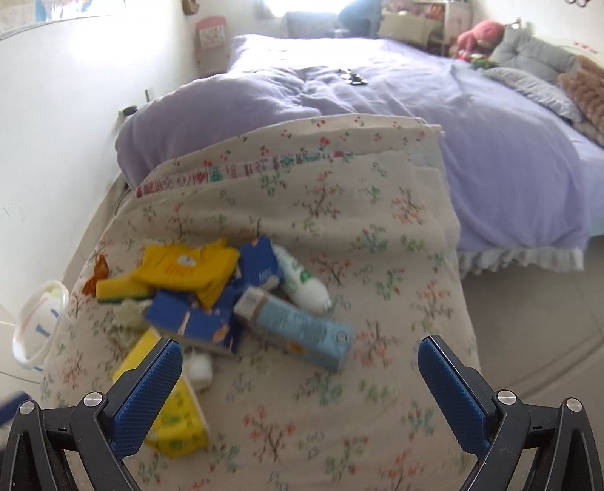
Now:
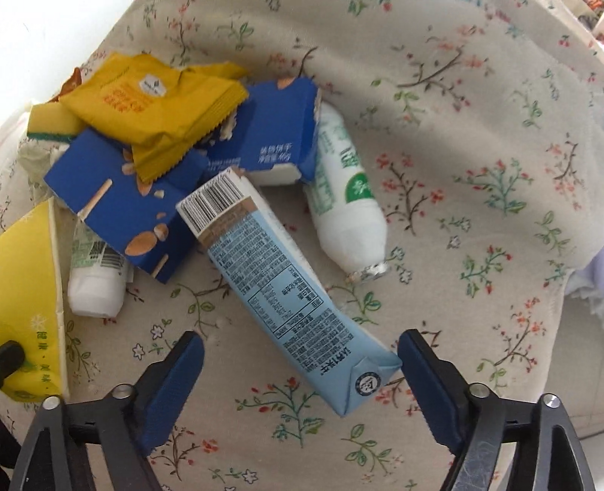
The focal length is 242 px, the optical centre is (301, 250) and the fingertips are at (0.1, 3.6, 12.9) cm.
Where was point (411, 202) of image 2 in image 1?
[335, 272]
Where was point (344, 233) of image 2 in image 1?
[307, 295]
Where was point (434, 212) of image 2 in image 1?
[349, 271]
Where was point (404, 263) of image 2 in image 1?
[344, 301]
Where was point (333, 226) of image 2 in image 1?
[300, 295]
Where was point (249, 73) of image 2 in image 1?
[231, 241]
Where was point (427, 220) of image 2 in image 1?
[347, 276]
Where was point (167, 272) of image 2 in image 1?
[234, 348]
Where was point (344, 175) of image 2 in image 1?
[296, 273]
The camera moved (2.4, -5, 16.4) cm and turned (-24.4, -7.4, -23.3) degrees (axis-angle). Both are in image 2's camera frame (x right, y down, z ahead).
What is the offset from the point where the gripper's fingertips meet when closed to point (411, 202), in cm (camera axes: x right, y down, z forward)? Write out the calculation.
Match in image 1: (335, 272)
Lens distortion: too large to triangulate
Depth ~ 15.1 cm
Right of the camera ~ 7.6 cm
Down from the camera ~ -3.3 cm
Offset = (right, down, depth) - fingertips = (7.6, -3.3, 15.1) - (0.1, 3.6, 12.9) = (7.5, -6.9, 2.2) cm
Is that point where the fingertips would close? no
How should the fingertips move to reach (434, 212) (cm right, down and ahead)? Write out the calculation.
Match in image 1: (349, 271)
Lens distortion: too large to triangulate
Depth ~ 15.1 cm
Right of the camera ~ 9.4 cm
Down from the camera ~ -2.7 cm
Offset = (right, down, depth) - fingertips = (9.4, -2.7, 15.1) - (0.1, 3.6, 12.9) = (9.3, -6.3, 2.2) cm
Is that point where the fingertips would close? no
